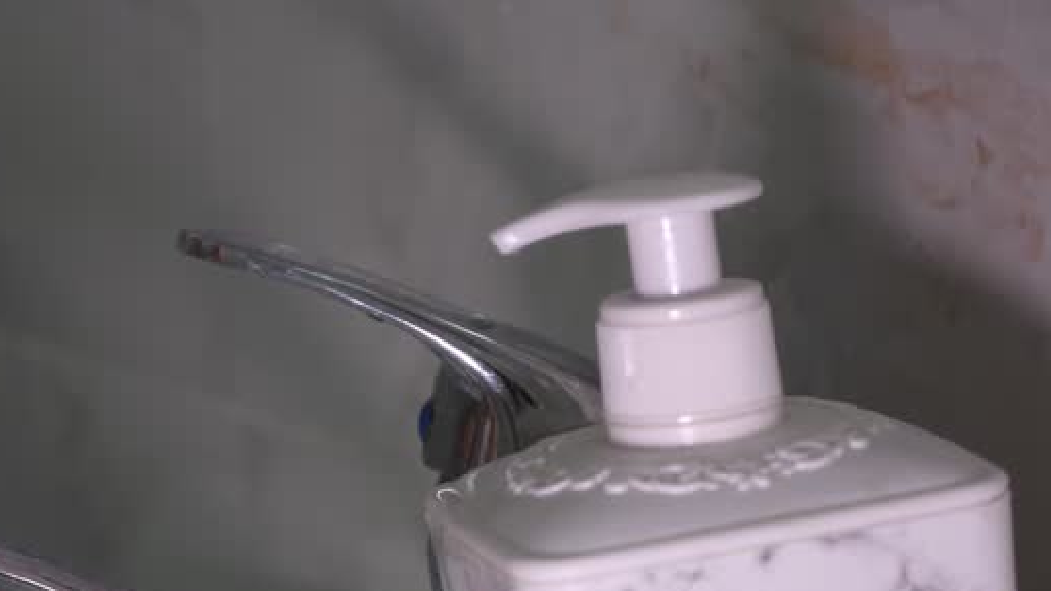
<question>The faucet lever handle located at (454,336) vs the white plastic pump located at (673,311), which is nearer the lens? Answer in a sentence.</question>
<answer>That's the white plastic pump.</answer>
